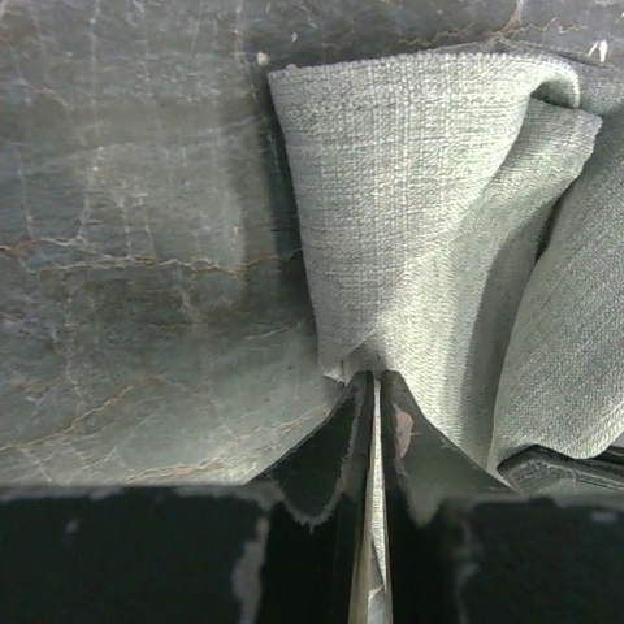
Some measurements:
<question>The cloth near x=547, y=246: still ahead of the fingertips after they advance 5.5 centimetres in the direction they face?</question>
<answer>no</answer>
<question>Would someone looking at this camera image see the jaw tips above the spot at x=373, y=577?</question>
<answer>Yes.</answer>
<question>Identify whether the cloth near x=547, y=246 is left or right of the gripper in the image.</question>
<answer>Right, as far as I can tell.</answer>
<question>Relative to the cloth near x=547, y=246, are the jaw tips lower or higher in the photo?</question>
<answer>The jaw tips are lower in the photo.</answer>
